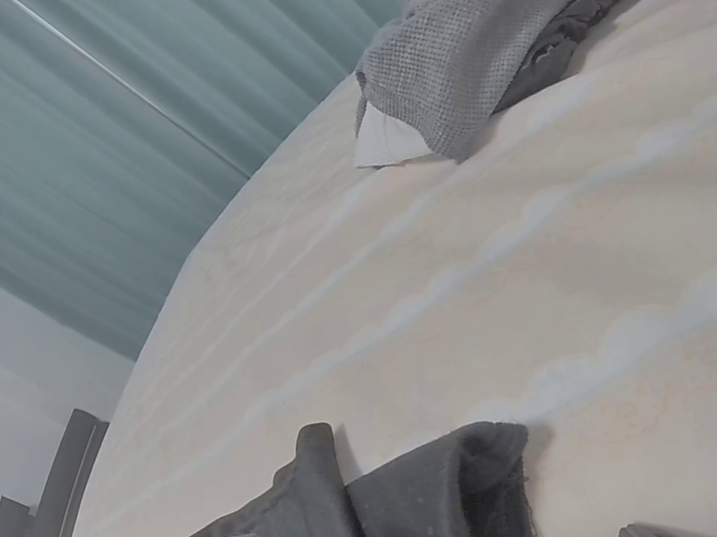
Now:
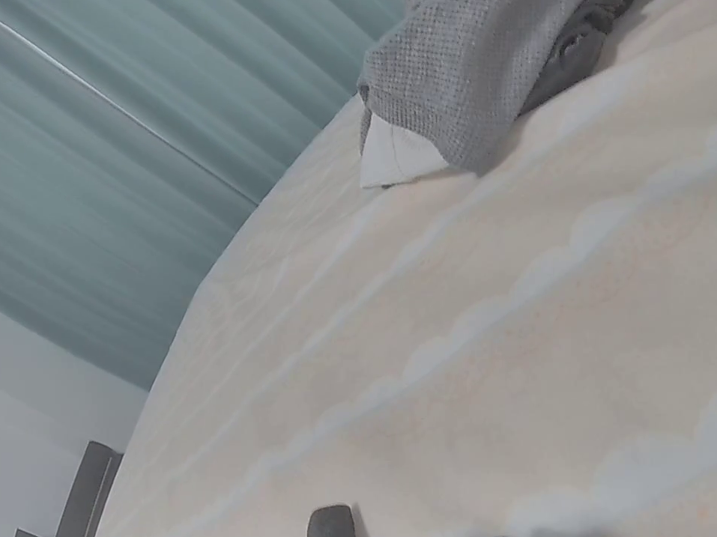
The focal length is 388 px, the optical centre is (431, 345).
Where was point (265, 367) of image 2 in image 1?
[262, 325]
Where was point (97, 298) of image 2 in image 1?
[86, 266]
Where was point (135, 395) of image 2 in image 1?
[120, 363]
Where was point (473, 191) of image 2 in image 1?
[451, 175]
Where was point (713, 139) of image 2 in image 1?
[643, 141]
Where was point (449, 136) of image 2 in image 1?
[433, 128]
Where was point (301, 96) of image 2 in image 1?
[299, 70]
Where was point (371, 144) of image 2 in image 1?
[365, 129]
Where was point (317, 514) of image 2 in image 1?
[303, 431]
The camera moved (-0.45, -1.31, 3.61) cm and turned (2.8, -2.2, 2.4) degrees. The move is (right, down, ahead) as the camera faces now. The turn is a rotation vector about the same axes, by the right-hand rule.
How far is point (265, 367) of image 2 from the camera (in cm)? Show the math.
Same point in image 1: (262, 325)
Lens distortion: too large to triangulate
Estimated depth ≈ 29.6 cm
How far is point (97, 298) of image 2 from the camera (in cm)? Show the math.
Same point in image 1: (86, 266)
Lens distortion: too large to triangulate
Estimated depth ≈ 167.3 cm
